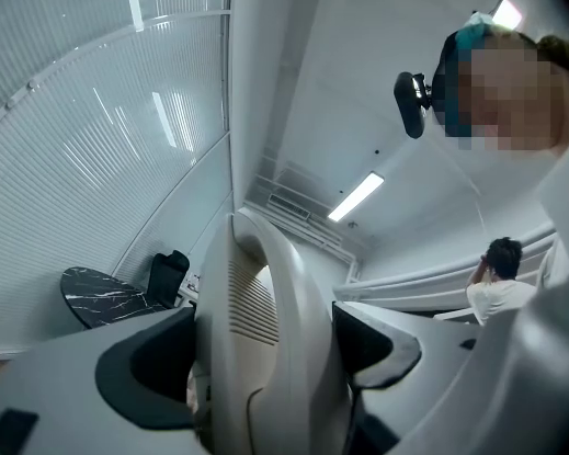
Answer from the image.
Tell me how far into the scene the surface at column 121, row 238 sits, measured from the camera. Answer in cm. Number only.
79.1
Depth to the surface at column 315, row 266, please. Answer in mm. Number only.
3649
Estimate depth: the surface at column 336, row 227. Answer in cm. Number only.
366.3
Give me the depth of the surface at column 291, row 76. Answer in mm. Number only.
1702
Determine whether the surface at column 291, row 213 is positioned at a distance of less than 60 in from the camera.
No
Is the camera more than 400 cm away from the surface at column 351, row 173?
No
